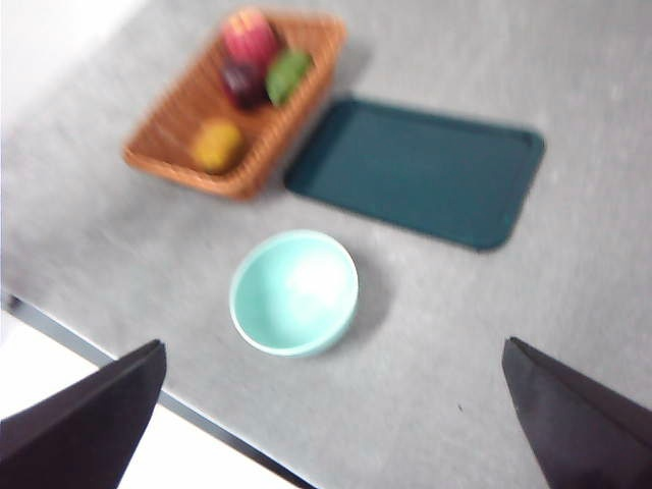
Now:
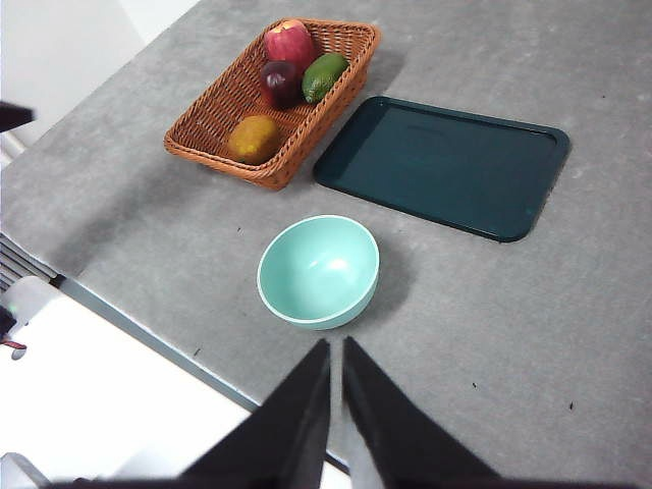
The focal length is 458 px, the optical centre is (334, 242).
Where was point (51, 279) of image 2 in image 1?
[12, 308]
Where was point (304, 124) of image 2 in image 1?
[270, 130]
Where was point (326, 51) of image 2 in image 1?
[290, 47]
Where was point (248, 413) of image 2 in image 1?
[229, 447]
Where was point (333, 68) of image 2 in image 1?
[298, 67]
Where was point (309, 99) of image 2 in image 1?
[274, 101]
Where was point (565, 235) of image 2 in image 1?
[544, 244]
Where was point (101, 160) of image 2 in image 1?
[56, 173]
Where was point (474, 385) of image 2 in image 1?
[459, 408]
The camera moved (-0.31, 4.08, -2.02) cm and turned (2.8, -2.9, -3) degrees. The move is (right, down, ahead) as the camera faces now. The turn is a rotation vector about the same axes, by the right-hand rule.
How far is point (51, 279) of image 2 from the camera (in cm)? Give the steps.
Same point in image 1: (12, 308)
Lens distortion: small
Without the rotation = (12, 308) rotated by (-2.8, 2.9, 3) degrees = (40, 312)
Parallax in y = 312 - 279 = 33 px
Pixels from centre = 312 - 242 = 70 px
Depth = (focal length * move down - pixels from centre * move ahead) / parallax = (458 * 4.08 - 70 * (-2.02)) / 33 = (1868.64 - (-141.4)) / 33 = 2010.04 / 33 = 60.9 cm
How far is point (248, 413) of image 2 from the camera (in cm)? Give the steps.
Same point in image 1: (229, 447)
Lens distortion: small
Without the rotation = (229, 447) rotated by (-2.8, 2.9, 3) degrees = (240, 467)
Parallax in y = 467 - 413 = 54 px
Pixels from centre = 467 - 242 = 225 px
Depth = (focal length * move down - pixels from centre * move ahead) / parallax = (458 * 4.08 - 225 * (-2.02)) / 54 = (1868.64 - (-454.5)) / 54 = 2323.14 / 54 = 43.0 cm
